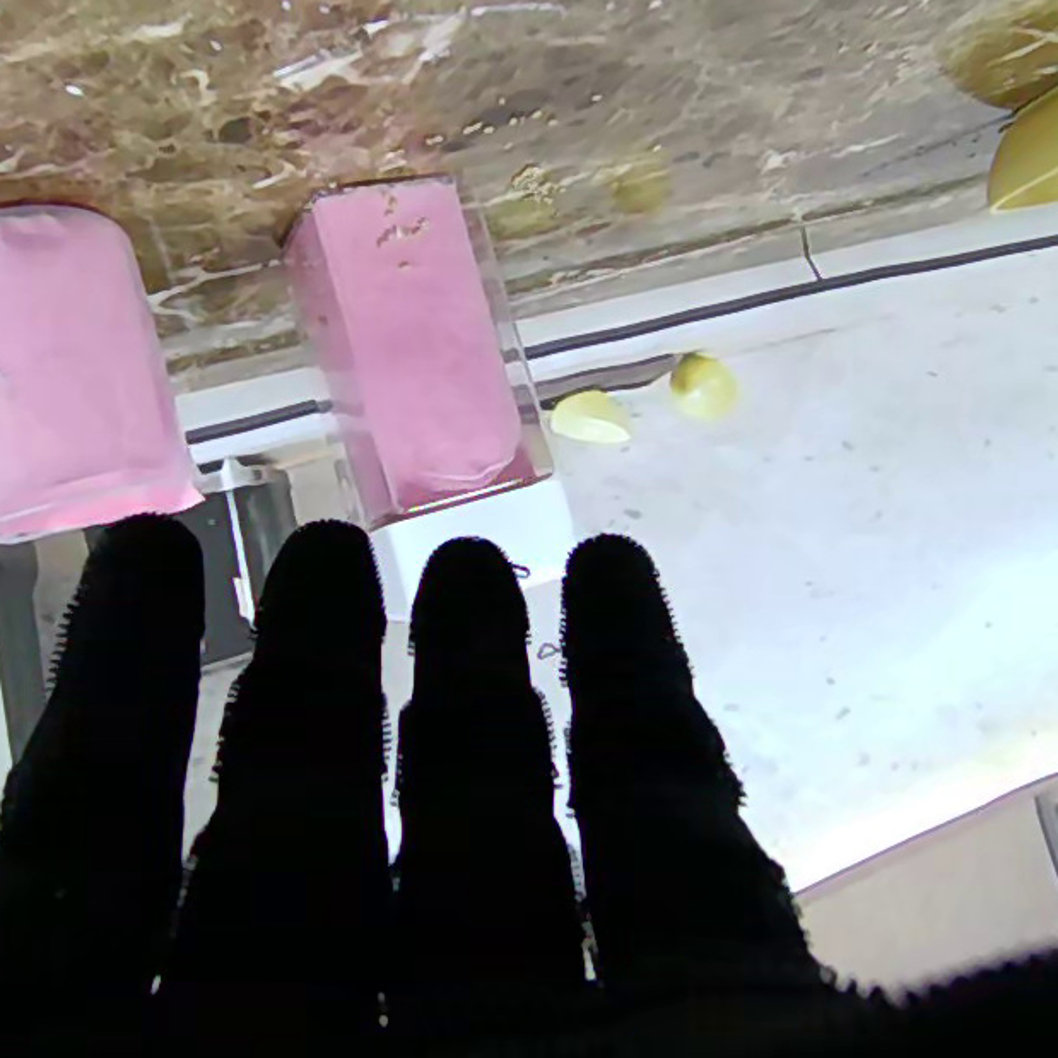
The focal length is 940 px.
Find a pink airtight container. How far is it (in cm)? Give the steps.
Pixel: (35, 317)
Edge pixels: (19, 207), (83, 527)
Size in pixels = √((83 − 19)² + (527 − 207)²) = 326 px
Real size ≈ 8.3 cm
Depth = focal length × real size ÷ size in pixels = 940 × 8.3 ÷ 326 = 23.9 cm
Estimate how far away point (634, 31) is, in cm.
24.1
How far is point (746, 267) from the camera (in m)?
0.578
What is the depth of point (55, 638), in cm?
48.0
